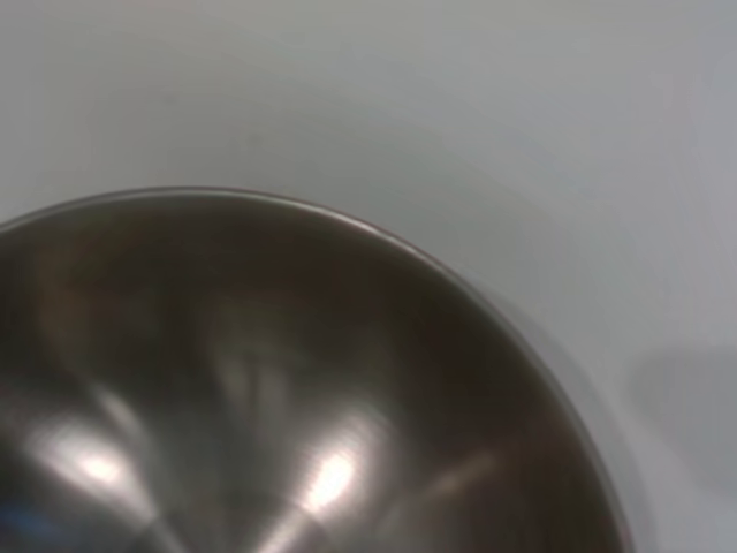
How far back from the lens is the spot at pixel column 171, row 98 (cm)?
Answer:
29.2 centimetres
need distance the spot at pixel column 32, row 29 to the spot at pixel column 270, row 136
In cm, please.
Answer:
11.8 centimetres
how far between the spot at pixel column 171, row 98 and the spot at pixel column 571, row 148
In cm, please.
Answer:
16.4 centimetres
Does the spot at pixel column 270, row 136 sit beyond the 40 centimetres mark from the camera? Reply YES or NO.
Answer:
NO
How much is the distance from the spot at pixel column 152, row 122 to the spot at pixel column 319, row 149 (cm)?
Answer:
7.0 centimetres
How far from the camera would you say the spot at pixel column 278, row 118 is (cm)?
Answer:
28.7 centimetres
